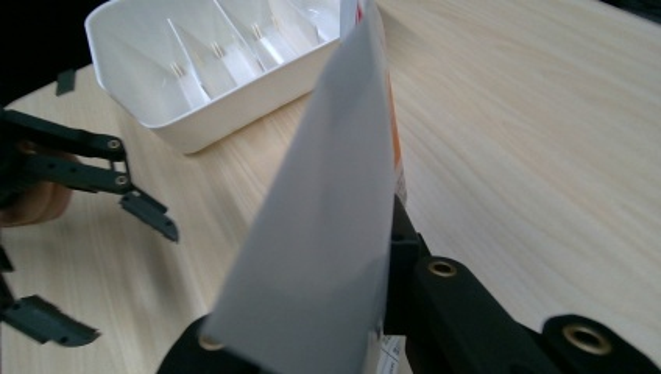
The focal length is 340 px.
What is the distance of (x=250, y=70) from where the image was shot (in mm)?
369

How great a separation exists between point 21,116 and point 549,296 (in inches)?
12.68

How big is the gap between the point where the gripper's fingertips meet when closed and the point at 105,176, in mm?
162

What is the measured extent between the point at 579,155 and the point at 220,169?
0.291m

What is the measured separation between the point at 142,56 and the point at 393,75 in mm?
261

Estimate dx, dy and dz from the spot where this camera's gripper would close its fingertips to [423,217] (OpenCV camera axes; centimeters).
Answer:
(5.9, 1.6, 13.6)

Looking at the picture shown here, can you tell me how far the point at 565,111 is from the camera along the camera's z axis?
0.274m

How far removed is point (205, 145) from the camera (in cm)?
31.5

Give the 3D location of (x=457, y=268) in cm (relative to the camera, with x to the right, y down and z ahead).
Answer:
(2.7, 1.7, 7.1)

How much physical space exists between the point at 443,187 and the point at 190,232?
0.204 metres

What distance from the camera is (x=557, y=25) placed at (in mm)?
326

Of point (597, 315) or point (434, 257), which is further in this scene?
point (597, 315)

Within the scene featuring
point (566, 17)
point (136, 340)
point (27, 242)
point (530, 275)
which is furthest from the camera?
point (566, 17)

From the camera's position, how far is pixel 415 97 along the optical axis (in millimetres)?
310

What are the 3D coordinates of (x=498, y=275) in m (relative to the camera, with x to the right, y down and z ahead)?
(0.109, 0.057, 0.218)

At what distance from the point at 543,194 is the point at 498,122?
0.072 metres

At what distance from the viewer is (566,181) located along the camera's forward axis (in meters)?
0.243

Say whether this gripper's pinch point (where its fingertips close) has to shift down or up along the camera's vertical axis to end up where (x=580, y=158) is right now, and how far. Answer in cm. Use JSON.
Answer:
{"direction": "up", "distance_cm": 2.8}

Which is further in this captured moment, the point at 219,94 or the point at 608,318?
the point at 219,94

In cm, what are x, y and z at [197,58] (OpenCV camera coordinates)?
(-14.6, -14.1, 37.0)

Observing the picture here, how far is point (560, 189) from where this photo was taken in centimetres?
24.0

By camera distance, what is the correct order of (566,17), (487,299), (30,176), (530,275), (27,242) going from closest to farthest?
(487,299)
(30,176)
(530,275)
(27,242)
(566,17)

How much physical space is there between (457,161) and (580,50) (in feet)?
0.548

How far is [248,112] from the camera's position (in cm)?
30.9

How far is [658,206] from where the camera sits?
0.223 m

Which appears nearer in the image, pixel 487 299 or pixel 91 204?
pixel 487 299

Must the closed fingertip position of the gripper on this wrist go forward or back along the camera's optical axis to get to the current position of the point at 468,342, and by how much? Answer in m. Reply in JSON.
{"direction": "back", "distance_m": 0.061}
